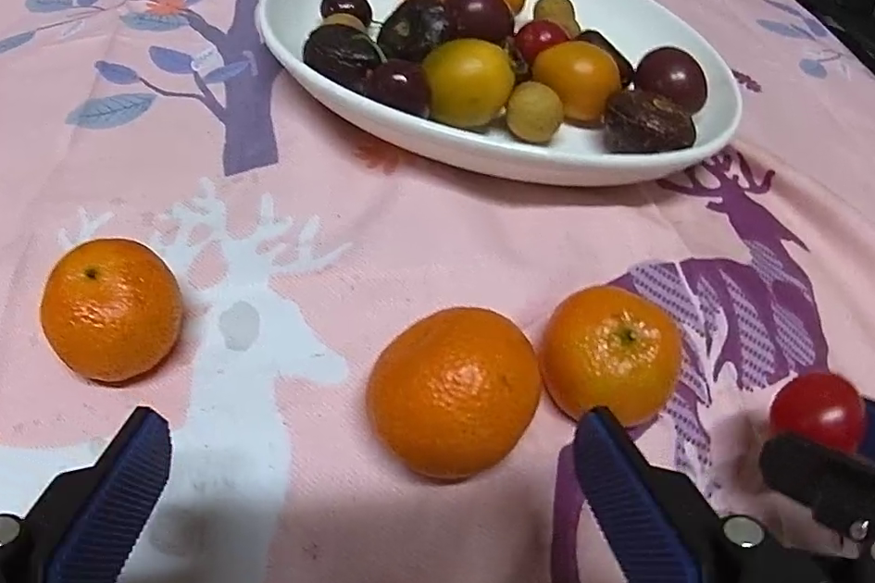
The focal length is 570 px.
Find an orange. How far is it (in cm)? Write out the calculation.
Position in the image: (457, 384)
Edges: (393, 453), (518, 328)
Apparent size = sqrt((518 - 393)^2 + (453 - 328)^2) = 177 px
Actual size: about 4.3 cm
Distance = focal length * actual size / apparent size = 570 * 4.3 / 177 = 13.8 cm
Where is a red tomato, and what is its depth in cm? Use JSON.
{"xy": [818, 405], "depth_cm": 11.7}
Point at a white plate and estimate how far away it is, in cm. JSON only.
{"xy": [621, 12], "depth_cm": 32.2}
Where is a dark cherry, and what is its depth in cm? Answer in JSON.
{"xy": [668, 71], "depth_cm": 23.3}
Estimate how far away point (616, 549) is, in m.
0.087
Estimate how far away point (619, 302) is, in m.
0.150
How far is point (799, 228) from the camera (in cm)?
22.9
